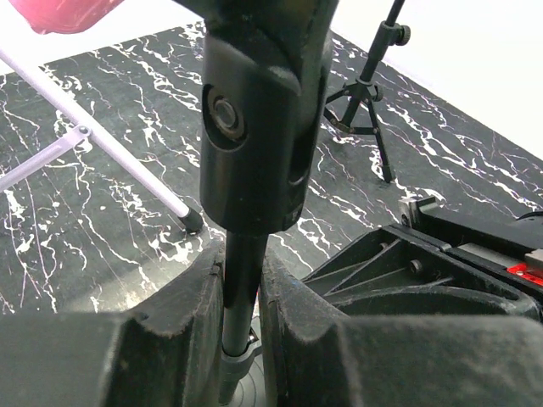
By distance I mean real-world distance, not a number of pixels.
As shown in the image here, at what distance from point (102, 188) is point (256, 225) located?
0.361 meters

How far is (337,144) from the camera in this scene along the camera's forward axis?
52.0 cm

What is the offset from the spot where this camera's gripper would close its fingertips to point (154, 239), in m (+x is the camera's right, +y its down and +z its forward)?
(-0.109, 0.018, 0.224)

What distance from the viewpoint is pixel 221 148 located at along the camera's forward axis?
3.17 inches

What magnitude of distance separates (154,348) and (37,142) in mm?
474

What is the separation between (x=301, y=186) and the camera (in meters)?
0.088

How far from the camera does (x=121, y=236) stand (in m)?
0.368

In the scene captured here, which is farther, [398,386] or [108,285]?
[108,285]

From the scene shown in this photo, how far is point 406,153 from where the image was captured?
53.6 cm

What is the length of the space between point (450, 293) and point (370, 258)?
0.215 feet

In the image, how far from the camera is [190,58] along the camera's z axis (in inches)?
23.23

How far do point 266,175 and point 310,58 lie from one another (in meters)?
0.025

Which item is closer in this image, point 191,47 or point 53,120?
point 53,120

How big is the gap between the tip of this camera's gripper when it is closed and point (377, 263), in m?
0.069

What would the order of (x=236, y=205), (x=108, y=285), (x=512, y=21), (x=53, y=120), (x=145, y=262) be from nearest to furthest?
(x=236, y=205)
(x=108, y=285)
(x=145, y=262)
(x=53, y=120)
(x=512, y=21)

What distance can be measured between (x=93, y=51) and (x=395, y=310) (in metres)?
0.594

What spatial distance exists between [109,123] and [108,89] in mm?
75

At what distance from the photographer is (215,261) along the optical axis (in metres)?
0.117

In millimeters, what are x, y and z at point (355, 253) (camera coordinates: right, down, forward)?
(44, 27, 199)

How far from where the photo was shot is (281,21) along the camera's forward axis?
0.068 meters

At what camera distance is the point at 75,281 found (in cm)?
32.9

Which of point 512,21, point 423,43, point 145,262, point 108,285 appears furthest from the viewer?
point 423,43

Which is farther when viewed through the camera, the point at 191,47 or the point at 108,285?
the point at 191,47

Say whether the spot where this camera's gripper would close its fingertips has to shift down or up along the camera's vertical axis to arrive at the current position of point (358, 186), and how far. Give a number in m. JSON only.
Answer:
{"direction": "up", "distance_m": 0.040}

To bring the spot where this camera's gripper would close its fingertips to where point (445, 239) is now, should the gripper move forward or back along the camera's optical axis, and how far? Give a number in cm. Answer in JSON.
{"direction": "forward", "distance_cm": 3.1}

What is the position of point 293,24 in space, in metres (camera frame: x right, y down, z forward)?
(0.004, -0.033, 0.068)

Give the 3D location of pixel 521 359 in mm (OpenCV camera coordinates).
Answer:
(22, 13, 33)
